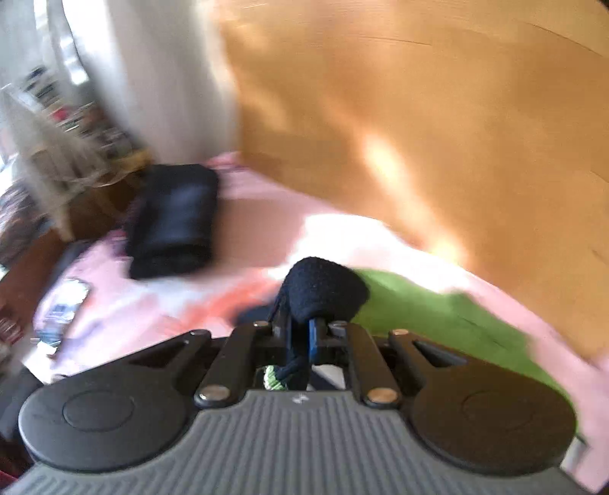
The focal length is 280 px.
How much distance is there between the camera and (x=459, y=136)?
278 mm

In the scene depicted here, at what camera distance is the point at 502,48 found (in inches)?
7.26

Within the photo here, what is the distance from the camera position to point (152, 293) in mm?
361

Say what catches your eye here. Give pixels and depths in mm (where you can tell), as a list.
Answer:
- navy sleeve (324, 293)
- phone (61, 308)
- green yoke (438, 316): 270 mm
- folded dark garment (175, 221): 368 mm

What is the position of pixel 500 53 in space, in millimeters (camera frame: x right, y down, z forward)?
(210, -210, 188)

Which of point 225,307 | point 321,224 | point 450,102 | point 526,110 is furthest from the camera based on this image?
point 321,224

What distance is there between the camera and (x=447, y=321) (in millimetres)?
265

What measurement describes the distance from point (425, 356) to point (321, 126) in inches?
15.64

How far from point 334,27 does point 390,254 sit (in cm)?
31.6

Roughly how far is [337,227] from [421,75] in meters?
0.24

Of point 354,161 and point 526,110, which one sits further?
point 354,161

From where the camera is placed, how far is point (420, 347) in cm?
7.6

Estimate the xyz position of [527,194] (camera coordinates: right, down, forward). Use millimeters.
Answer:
(264, -66, 252)

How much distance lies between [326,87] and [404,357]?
1.261 feet

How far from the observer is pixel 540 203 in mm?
241

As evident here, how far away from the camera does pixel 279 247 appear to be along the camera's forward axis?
0.40 m

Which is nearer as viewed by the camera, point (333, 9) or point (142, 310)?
point (333, 9)

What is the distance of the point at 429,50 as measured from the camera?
233 millimetres
